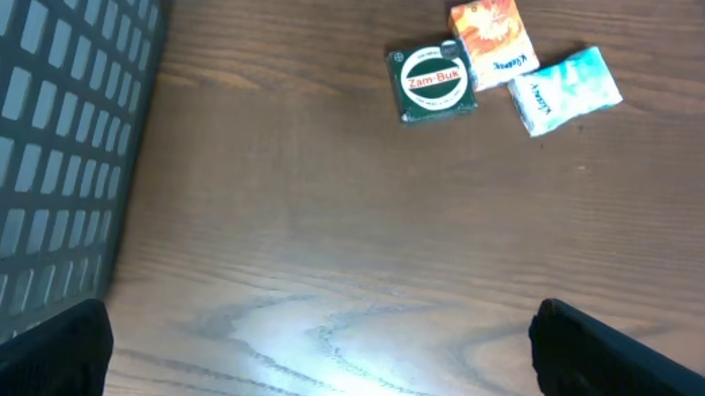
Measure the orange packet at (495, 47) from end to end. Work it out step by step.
Real size ≈ 7.2 cm
Edges: (478, 2), (508, 80)
Size in pixels = √((508 - 478)² + (80 - 2)²) = 84 px
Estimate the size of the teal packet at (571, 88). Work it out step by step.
Real size ≈ 7.6 cm
Edges: (519, 110), (609, 73)
Size in pixels = √((609 - 519)² + (110 - 73)²) = 97 px
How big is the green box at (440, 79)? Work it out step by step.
Real size ≈ 6.6 cm
Edges: (394, 89), (471, 73)
Size in pixels = √((471 - 394)² + (89 - 73)²) = 79 px
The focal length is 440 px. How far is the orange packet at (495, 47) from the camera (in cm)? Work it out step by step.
Distance = focal length · real size / size in pixels = 440 · 7.2 / 84 = 37.7 cm
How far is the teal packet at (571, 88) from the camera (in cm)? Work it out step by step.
Distance = focal length · real size / size in pixels = 440 · 7.6 / 97 = 34.5 cm
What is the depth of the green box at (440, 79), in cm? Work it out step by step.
Distance = focal length · real size / size in pixels = 440 · 6.6 / 79 = 36.8 cm
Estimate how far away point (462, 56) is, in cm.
37.2
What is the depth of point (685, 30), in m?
0.39
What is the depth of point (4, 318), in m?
0.24
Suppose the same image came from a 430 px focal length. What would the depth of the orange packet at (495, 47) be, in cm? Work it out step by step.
Distance = focal length · real size / size in pixels = 430 · 7.2 / 84 = 36.9 cm
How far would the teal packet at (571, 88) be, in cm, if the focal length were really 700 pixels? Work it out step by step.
Distance = focal length · real size / size in pixels = 700 · 7.6 / 97 = 54.8 cm
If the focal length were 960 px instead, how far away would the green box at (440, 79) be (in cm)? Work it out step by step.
Distance = focal length · real size / size in pixels = 960 · 6.6 / 79 = 80.2 cm
